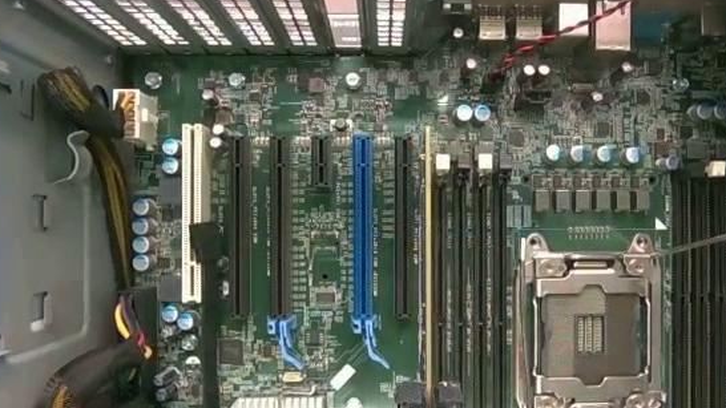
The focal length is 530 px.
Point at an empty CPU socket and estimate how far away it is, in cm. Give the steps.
Position in the image: (589, 328)
Opposite edges: (516, 333), (661, 331)
Apparent span = √((661 - 516)² + (333 - 331)²) = 145 px
Physical span ≈ 7.6 cm
Depth = focal length · physical span / apparent span = 530 · 7.6 / 145 = 27.8 cm
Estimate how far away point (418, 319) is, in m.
0.267
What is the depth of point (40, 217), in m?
0.204
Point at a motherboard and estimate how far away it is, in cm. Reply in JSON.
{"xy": [326, 270], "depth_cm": 26.5}
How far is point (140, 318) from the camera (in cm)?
24.1
